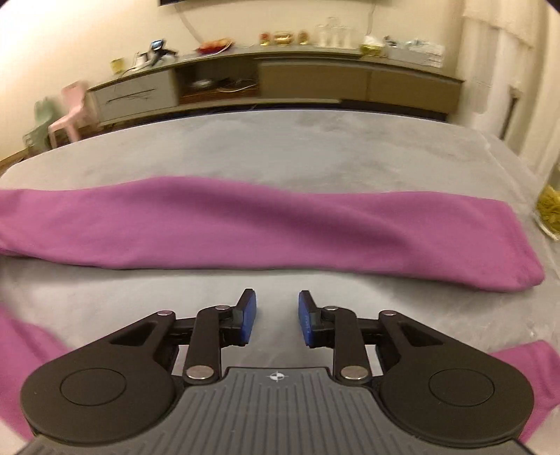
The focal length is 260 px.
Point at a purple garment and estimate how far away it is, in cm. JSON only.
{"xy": [162, 222], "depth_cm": 20.6}
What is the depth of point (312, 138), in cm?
31.6
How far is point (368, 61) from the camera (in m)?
1.040
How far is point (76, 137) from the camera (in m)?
1.455
